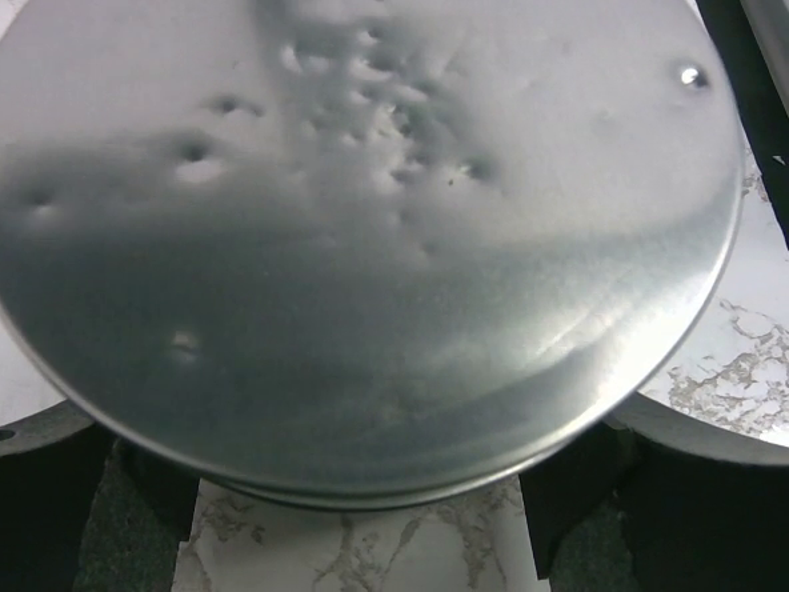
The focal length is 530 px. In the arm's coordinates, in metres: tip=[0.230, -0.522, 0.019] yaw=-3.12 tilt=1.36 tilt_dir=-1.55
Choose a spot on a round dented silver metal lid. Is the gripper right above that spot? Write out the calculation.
Round dented silver metal lid: at (363, 218)
Where the gripper would land: (364, 339)
Offset right in the picture ≈ 0.003 m
Offset up in the picture ≈ -0.018 m, after correcting for the viewing angle (in raw pixels, the point is above the landing spot)
Picture right, in the arm's axes = (cos(yaw), sin(yaw)) = (cos(-3.12), sin(-3.12)) = (-1.000, -0.022)
Picture up, in the arm's axes = (-sin(yaw), cos(yaw)) = (0.022, -1.000)
Move = offset right × picture right + offset up × picture up = 0.003 × (-1.000, -0.022) + (-0.018) × (0.022, -1.000) = (-0.003, 0.018) m
New position = tip + move = (0.230, -0.522) + (-0.003, 0.018) = (0.227, -0.504) m
Length of the move = √((-0.003)² + 0.018²) = 0.018 m
Lined up (within 0.02 m)? 0.018 < 0.02, so yes
